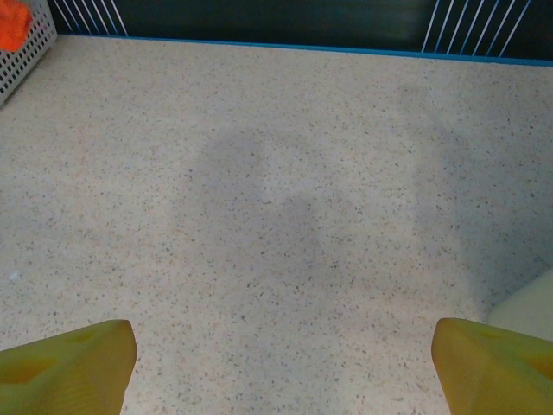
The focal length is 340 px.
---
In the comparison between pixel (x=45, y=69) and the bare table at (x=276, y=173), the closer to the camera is the bare table at (x=276, y=173).
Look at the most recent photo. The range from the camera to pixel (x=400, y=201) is 37 centimetres.
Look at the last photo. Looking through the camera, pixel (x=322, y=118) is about 44 centimetres away.
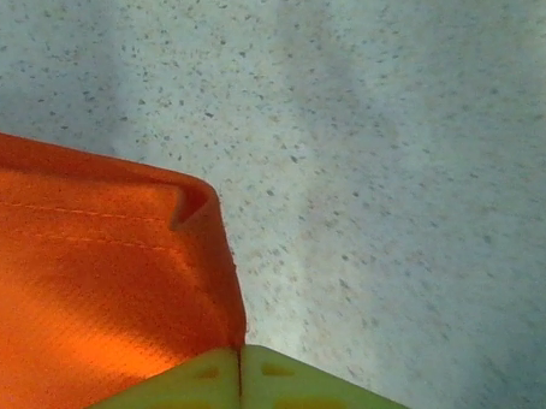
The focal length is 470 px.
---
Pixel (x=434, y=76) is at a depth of 33 centimetres.
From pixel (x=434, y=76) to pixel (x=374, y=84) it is 5 centimetres.
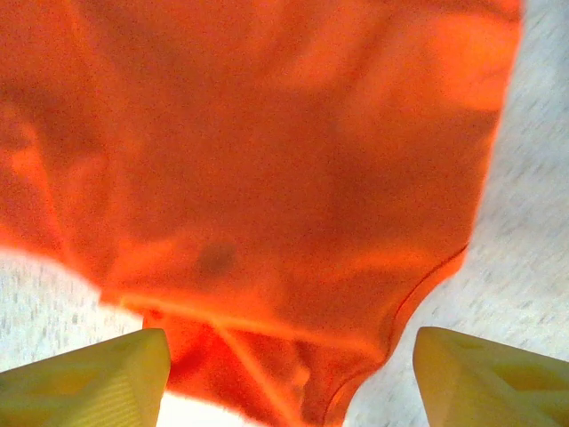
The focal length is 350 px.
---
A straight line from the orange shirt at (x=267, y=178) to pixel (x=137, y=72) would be 13 centimetres long.
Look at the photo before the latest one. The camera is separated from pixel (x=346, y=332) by 28 centimetres.
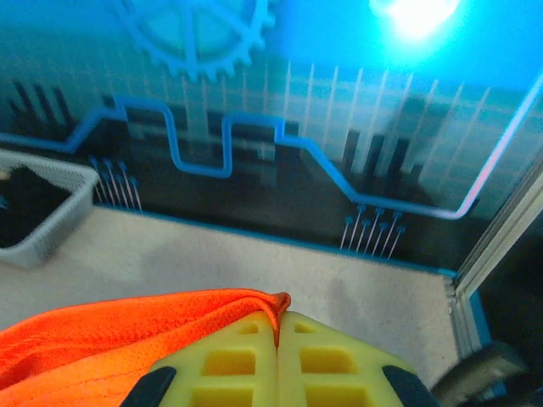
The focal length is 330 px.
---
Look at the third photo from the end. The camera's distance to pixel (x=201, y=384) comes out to 7 centimetres.
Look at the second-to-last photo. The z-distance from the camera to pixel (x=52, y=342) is 24 centimetres.
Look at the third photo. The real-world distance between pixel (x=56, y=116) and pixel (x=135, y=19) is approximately 9 centimetres.
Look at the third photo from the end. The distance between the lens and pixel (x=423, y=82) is 32 centimetres.
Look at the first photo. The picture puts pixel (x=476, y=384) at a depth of 7 centimetres.
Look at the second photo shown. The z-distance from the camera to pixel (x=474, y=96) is 33 centimetres.
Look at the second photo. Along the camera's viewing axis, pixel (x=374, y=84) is 31 centimetres out.
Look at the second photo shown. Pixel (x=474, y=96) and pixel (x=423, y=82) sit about 4 centimetres from each other.
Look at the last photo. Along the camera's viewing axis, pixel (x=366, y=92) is 53 centimetres out.
